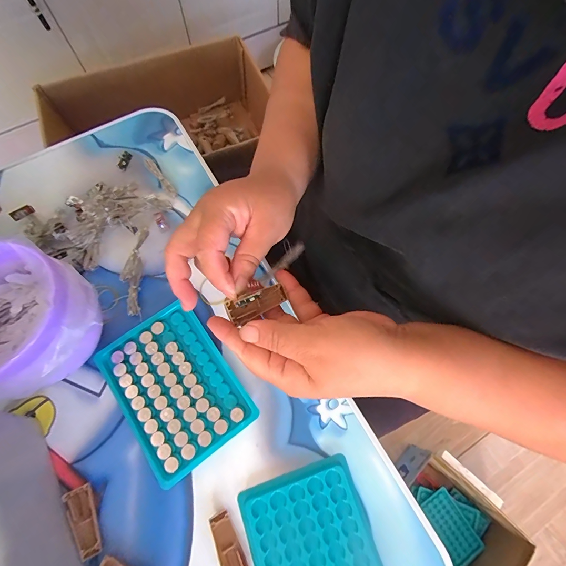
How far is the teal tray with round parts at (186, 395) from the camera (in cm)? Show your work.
Endpoints: (131, 329), (213, 453)
Physical span ≈ 13.2 cm
Span in the image = √((213 - 131)² + (453 - 329)²) = 149 px
Focal length ≈ 310 px
Depth = focal length × physical span / span in the image = 310 × 13.2 / 149 = 27.5 cm
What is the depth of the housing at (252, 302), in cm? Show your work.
Endpoints: (228, 316), (285, 292)
Physical span ≈ 4.9 cm
Span in the image = √((285 - 228)² + (316 - 292)²) = 62 px
Depth = focal length × physical span / span in the image = 310 × 4.9 / 62 = 24.5 cm
